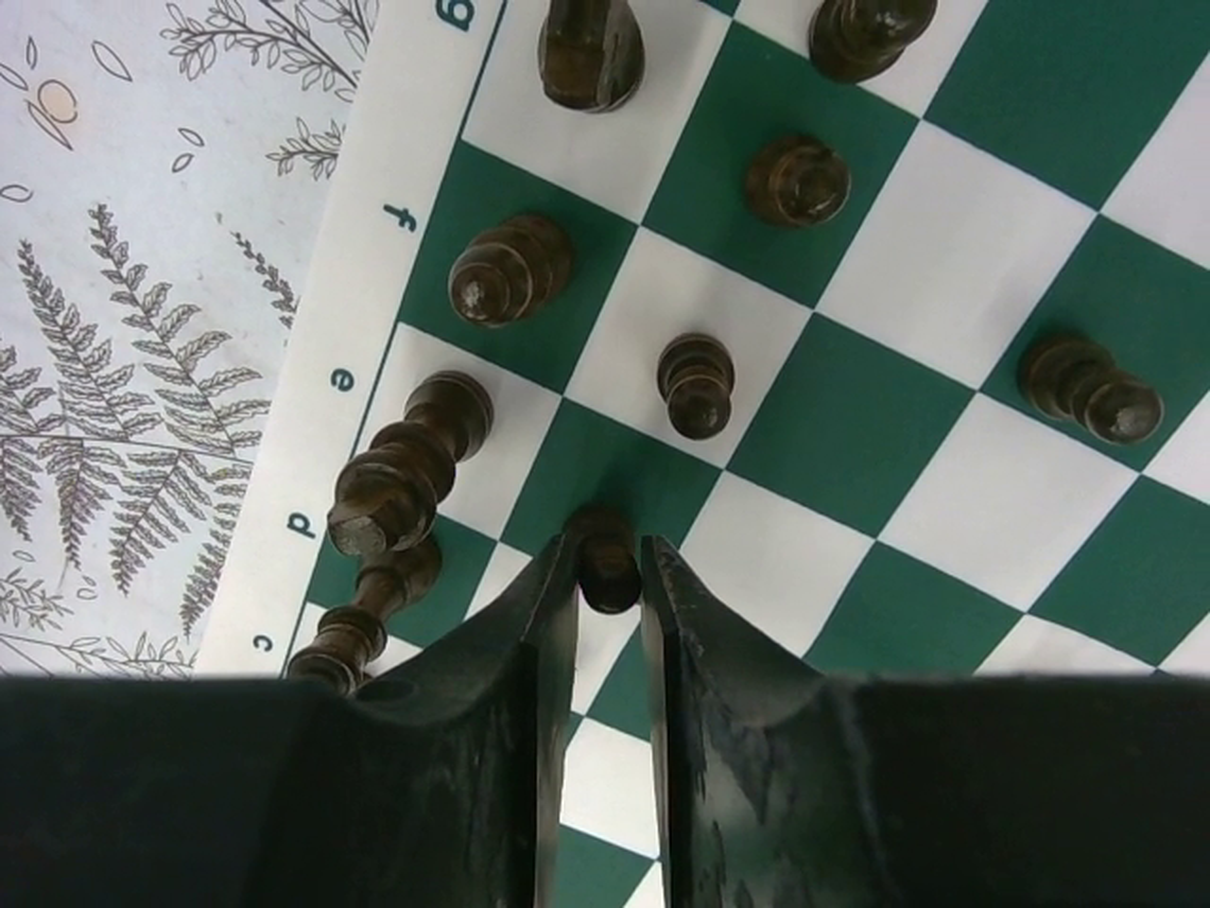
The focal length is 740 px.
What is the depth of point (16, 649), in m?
0.192
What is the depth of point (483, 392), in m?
0.153
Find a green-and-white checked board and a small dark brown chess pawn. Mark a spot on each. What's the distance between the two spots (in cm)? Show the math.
Green-and-white checked board: pixel (883, 509), depth ≈ 15.7 cm
Small dark brown chess pawn: pixel (1072, 379), depth ≈ 13.0 cm
Offset in the image plane ≈ 3.4 cm
Depth offset = 15.7 - 13.0 = 2.7 cm
Distance = √(offset in the image plane² + depth offset²) = √(3.4² + 2.7²) = 4.3 cm
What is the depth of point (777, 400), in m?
0.150
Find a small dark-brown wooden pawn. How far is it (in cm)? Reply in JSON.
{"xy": [392, 577], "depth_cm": 15.5}
